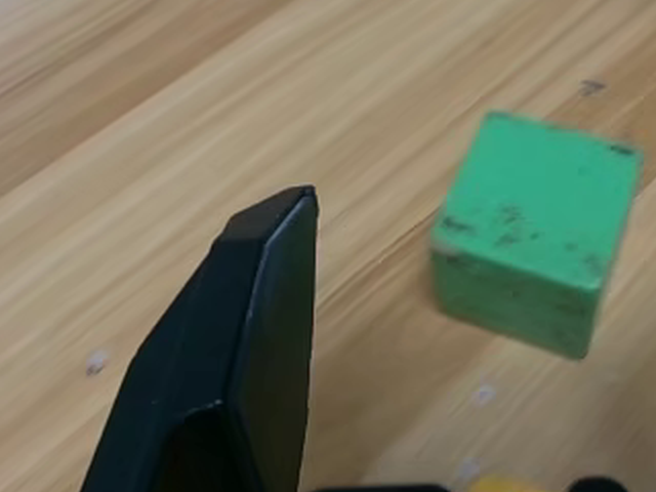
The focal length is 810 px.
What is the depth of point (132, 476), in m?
0.069
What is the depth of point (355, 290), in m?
0.210
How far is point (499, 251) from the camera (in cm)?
16.9
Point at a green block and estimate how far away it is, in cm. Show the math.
Location: (536, 212)
Endpoints: (497, 331), (558, 128)
Apparent size = sqrt((558 - 497)^2 + (331 - 128)^2) = 212 px
Real size ≈ 5.0 cm
Distance = focal length * real size / apparent size = 810 * 5.0 / 212 = 19.1 cm
